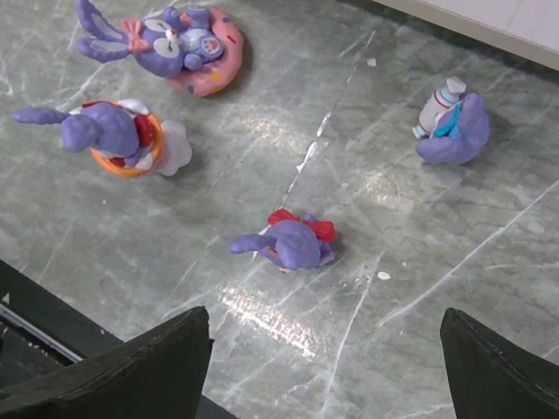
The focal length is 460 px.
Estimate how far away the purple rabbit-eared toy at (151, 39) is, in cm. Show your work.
Physical span: about 7.7 cm
Edge pixels: (90, 34), (223, 45)
Apparent span = sqrt((223 - 90)^2 + (45 - 34)^2) = 133 px
Distance from the camera = focal length * physical span / apparent span = 460 * 7.7 / 133 = 26.6 cm
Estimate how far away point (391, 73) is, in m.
0.300
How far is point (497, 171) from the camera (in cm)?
28.6
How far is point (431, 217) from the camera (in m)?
0.292
